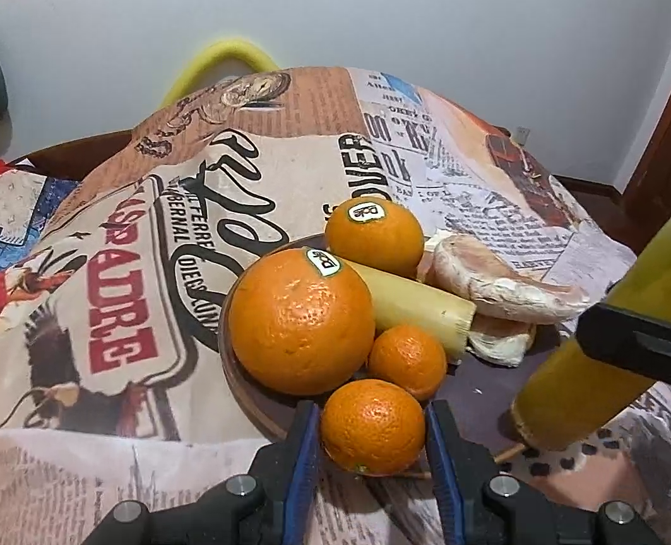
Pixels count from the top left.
Q1. From this vantage point, how far off is pixel 312,157? Measure in centimetres.
A1. 38.0 cm.

Q2. how far away is pixel 370,120 from the camera in this shot
Measure in centimetres.
A2. 46.0 cm.

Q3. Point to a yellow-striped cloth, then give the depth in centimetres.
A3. Not in this picture.

Q4. Any idea how far pixel 88,349 is from the brown plate at 247,393? Measure in centimetres.
A4. 9.5 cm.

